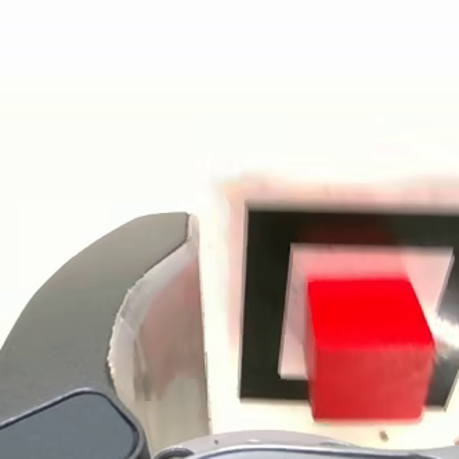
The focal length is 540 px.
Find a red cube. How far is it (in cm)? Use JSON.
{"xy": [369, 346], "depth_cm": 18.4}
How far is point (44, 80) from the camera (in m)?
0.179
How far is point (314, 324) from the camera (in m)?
0.195
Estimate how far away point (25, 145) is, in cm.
19.3
